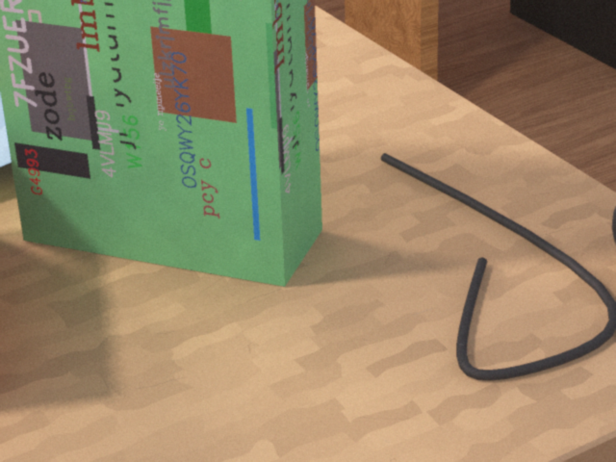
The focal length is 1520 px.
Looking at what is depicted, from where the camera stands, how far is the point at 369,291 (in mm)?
814

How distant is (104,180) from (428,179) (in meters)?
0.198

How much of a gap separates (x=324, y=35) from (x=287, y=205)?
1.043ft

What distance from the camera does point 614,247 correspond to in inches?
33.15

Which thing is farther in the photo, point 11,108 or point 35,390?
point 11,108

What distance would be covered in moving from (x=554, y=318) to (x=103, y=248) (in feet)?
0.828

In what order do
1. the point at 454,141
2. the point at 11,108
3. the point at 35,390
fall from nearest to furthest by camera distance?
the point at 35,390 < the point at 11,108 < the point at 454,141

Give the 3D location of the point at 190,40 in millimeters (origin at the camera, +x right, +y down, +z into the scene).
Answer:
(-59, -95, 759)

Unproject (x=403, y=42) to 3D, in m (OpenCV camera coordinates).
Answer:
(0.173, -0.340, 2.748)

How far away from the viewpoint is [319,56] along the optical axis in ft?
3.485

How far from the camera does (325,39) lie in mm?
1085

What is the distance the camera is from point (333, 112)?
99.0 centimetres

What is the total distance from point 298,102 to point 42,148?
145 millimetres

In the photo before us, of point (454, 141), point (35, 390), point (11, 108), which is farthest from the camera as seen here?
point (454, 141)

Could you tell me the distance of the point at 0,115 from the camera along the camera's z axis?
99.4 centimetres

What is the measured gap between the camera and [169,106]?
78.4 cm

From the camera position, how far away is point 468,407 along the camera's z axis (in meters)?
0.727

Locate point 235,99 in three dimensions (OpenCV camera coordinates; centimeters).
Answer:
(-3.7, -6.6, 76.7)

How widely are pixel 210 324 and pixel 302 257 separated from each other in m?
0.076

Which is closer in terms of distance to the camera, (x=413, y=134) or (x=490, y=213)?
(x=490, y=213)

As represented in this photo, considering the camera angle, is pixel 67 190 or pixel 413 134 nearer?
pixel 67 190

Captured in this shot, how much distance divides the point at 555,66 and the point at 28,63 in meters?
2.254

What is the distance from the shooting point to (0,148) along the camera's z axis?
939mm
